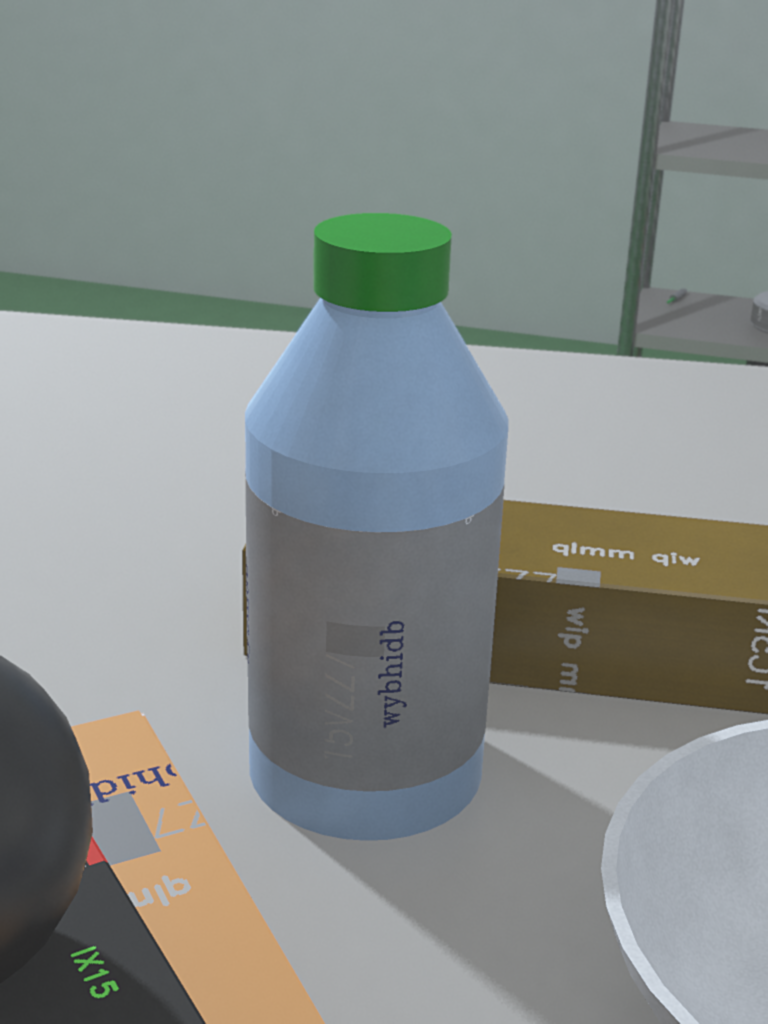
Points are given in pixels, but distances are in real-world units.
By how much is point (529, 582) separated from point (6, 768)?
0.221 metres

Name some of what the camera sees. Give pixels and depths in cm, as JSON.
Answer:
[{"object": "bottle", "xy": [372, 544], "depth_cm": 32.0}]

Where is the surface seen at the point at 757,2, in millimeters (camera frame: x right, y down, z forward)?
(690, -941, 2714)

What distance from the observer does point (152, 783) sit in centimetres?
32.6

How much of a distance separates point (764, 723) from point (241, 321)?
2843 mm

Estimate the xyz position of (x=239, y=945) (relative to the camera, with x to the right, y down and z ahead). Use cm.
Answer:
(-2.8, 8.3, 28.2)

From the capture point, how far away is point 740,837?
0.338 metres

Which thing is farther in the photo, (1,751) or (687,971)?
(687,971)

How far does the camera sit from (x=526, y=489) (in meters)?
0.533

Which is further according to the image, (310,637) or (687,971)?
(310,637)

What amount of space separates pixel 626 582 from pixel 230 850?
130mm

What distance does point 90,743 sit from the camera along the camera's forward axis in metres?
0.338

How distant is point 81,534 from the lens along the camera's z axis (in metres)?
0.492

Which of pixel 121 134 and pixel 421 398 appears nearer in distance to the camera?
pixel 421 398

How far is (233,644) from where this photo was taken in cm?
43.4

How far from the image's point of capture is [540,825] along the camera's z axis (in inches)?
14.36

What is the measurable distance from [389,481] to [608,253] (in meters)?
2.765

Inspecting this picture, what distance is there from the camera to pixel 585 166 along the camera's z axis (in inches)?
115.19
